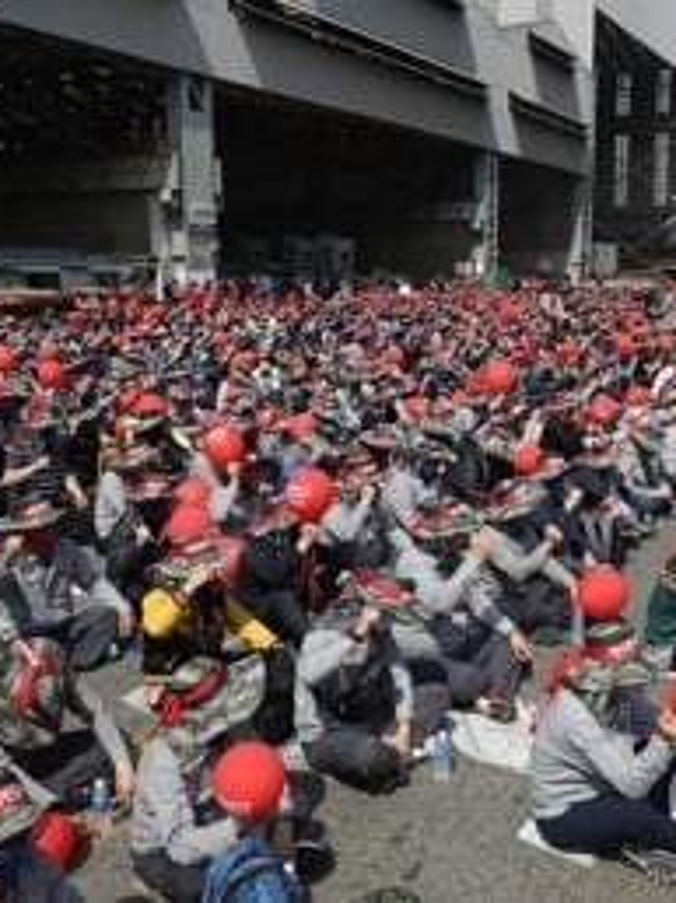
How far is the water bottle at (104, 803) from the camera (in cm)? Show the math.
Opposite edges: (102, 777), (102, 835)
True span ≈ 31.4 cm
Span in pixels = 835 - 777 = 58 px
Focal length ≈ 960 px
Depth = focal length * true span / span in pixels = 960 * 31.4 / 58 = 519.7 cm
